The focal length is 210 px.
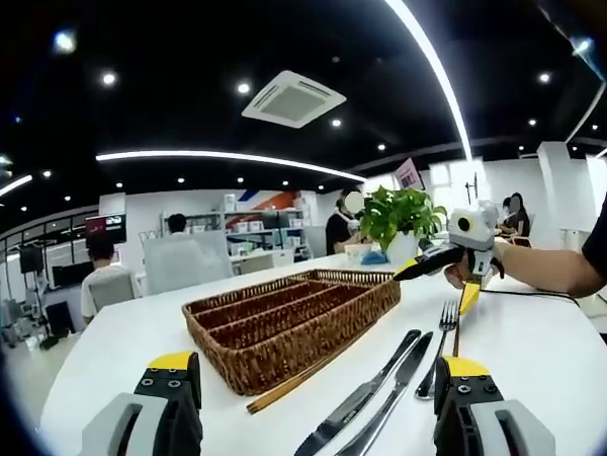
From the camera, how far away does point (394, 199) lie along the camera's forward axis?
2.479ft

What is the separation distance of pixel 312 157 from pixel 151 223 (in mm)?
3546

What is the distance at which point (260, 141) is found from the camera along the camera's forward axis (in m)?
3.327

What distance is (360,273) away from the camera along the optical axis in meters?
0.448

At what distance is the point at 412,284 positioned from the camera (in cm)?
45.3

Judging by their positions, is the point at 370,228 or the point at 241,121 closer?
the point at 370,228

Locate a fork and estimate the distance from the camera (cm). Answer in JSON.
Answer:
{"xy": [439, 348], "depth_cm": 17.6}

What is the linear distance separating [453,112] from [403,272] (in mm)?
3062

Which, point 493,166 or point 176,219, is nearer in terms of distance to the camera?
point 176,219

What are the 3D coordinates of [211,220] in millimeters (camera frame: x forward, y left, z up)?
(4088, 1869, 191)

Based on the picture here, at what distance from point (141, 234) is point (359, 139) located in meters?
4.521

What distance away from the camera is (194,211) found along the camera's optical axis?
13.608 ft

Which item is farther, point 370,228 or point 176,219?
point 176,219

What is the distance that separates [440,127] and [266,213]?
3772mm

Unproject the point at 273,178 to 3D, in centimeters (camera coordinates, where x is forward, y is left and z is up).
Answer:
(506.0, 72.7, 119.4)

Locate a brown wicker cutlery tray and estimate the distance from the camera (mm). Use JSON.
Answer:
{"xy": [250, 356], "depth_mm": 159}

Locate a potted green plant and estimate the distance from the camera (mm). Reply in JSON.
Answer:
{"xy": [400, 219], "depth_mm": 729}

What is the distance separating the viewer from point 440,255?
0.973 feet

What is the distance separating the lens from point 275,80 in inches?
66.97

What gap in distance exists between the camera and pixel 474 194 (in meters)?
2.127
